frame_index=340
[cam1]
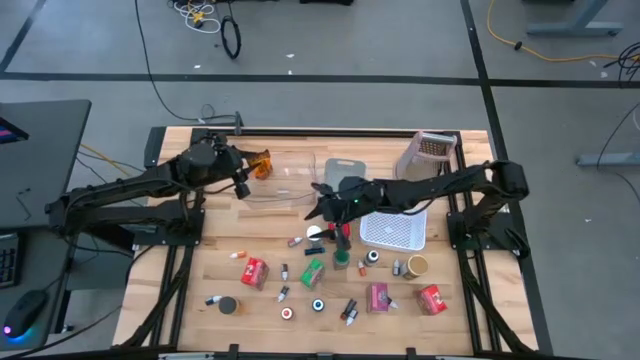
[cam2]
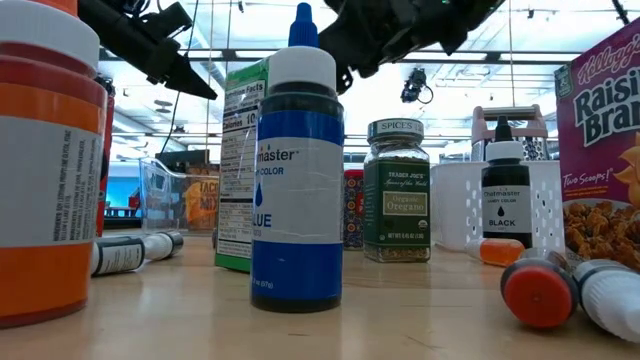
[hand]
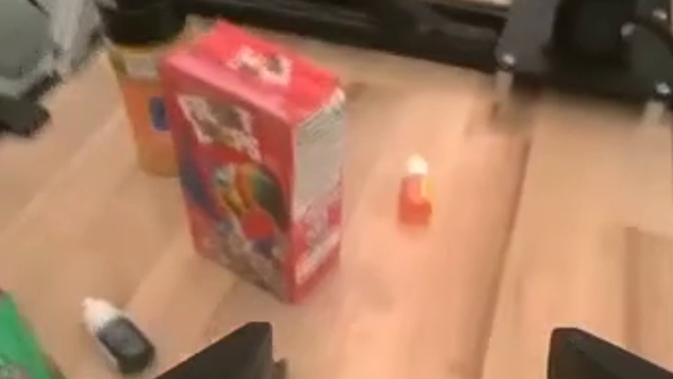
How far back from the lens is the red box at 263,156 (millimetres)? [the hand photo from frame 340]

278 millimeters.

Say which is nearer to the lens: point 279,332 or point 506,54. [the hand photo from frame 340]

Point 279,332.

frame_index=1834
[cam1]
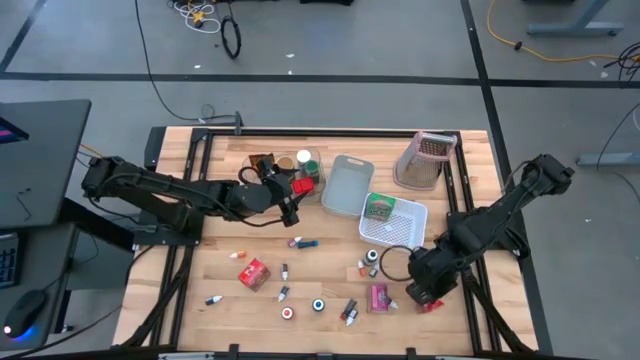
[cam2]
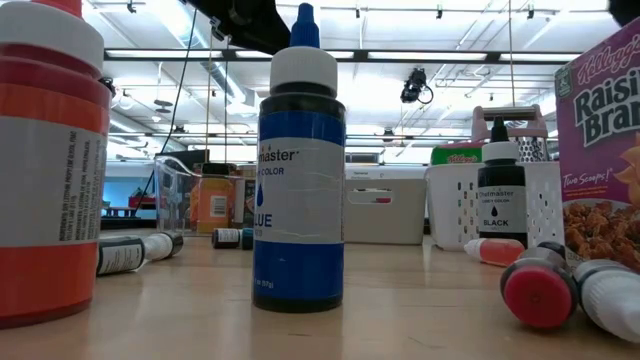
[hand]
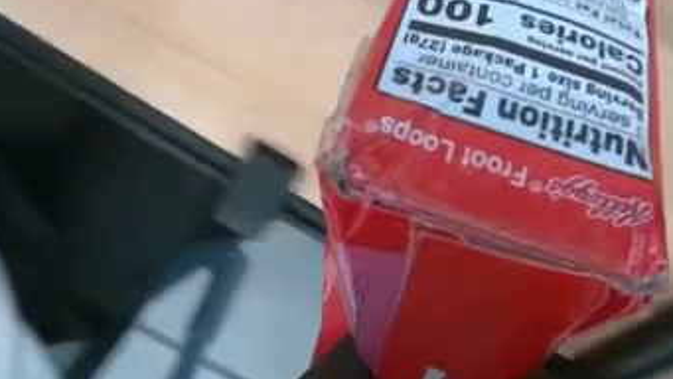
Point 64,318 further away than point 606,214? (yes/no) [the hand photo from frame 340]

No.

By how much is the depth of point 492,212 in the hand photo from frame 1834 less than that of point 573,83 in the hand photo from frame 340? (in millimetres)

378 millimeters.

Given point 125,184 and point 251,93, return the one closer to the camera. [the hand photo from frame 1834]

Point 251,93.

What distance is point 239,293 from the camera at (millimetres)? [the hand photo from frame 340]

340 millimeters.

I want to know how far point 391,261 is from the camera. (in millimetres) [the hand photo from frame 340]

354 millimeters.

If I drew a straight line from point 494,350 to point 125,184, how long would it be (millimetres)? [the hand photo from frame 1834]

292 millimeters.

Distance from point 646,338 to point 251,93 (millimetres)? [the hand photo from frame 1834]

207 millimeters.

